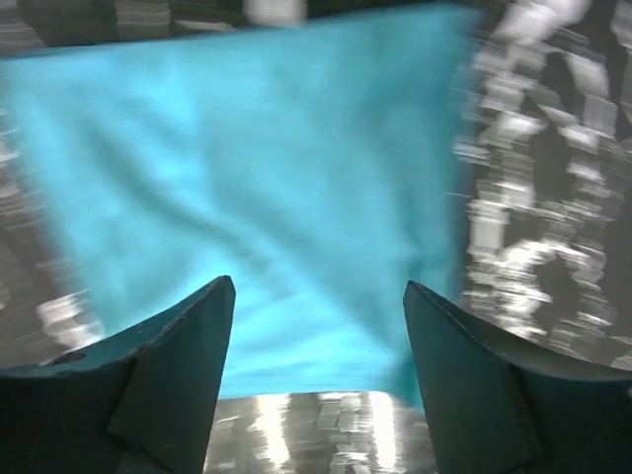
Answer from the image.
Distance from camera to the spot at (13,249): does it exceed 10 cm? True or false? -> true
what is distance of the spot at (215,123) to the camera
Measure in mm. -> 210 mm
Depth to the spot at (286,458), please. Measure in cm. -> 32.1 cm
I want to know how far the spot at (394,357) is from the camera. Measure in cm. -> 26.5 cm
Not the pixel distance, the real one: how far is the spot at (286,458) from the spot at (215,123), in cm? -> 27.1 cm
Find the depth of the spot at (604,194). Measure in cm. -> 21.6 cm
